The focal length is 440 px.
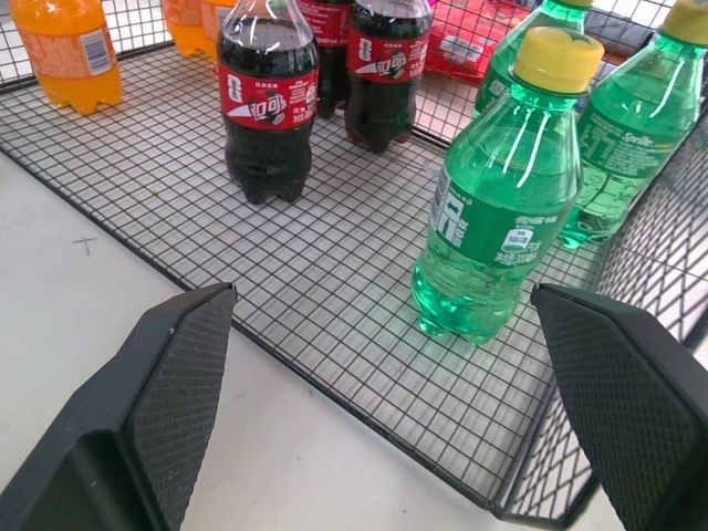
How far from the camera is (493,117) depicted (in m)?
0.184

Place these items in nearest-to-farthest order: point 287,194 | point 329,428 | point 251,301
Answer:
point 329,428, point 251,301, point 287,194

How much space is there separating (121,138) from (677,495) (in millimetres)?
398

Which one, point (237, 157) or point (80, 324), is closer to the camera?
point (80, 324)

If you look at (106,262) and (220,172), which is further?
(220,172)

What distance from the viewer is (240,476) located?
0.193m

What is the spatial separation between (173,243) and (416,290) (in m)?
0.157

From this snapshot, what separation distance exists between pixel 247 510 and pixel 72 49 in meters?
0.354

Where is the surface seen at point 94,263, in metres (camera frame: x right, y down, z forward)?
(-0.155, -0.001, 0.263)

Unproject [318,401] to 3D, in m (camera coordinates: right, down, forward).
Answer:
(-0.016, 0.069, 0.222)

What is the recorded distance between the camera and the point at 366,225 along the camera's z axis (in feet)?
1.034

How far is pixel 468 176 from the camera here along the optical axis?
0.189 m

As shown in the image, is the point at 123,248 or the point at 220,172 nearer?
the point at 123,248

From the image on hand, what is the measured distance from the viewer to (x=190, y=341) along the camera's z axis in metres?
0.078

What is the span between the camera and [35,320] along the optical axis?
0.768 feet

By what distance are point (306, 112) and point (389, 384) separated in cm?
18.2

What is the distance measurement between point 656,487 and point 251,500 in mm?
167

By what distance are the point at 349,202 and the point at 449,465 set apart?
194 millimetres

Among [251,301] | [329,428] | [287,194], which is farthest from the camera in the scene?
[287,194]

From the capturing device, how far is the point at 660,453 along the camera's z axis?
6.2 centimetres

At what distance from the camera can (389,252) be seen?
0.981 ft

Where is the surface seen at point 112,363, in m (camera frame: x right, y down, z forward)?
(-0.036, 0.015, 0.066)

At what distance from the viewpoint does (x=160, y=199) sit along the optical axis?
1.009 feet
